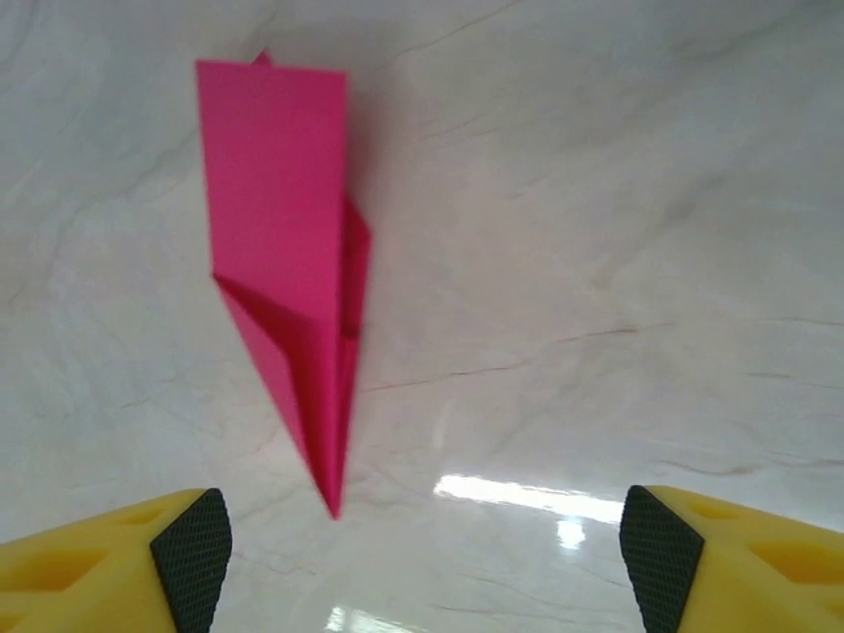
How far must the jaws travel forward to reach the level of the paper near column 288, row 236, in inches? A rough figure will do. Roughly 5 inches
How far is the paper near column 288, row 236 laterally from where the fingertips are, in inches? A rough figure will do. 2 inches left
